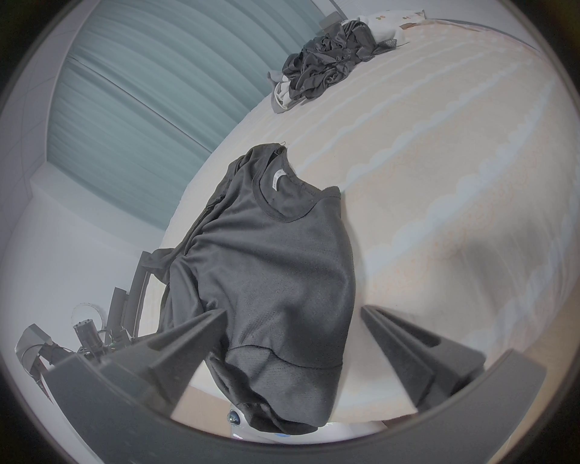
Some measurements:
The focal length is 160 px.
How far away from the viewer does pixel (402, 119) sit (centimetres)? Use a full sentence. The camera's distance to pixel (402, 119) comes out to 12.3 centimetres.
How far away from the viewer does pixel (310, 194) sit (centimetres)? Use a full sentence. The camera's distance to pixel (310, 194) comes out to 16.0 centimetres.
How far away from the viewer does pixel (259, 203) sit (centimetres)? Use a full sentence. The camera's distance to pixel (259, 203) comes out to 21.3 centimetres.
How far away from the viewer does pixel (421, 151) sit (centimetres)? Use a full sentence. The camera's distance to pixel (421, 151) comes out to 9.9 centimetres.
How far away from the viewer does pixel (351, 156) sit (centimetres)? Use a full sentence. The camera's distance to pixel (351, 156) comes out to 15.0 centimetres.
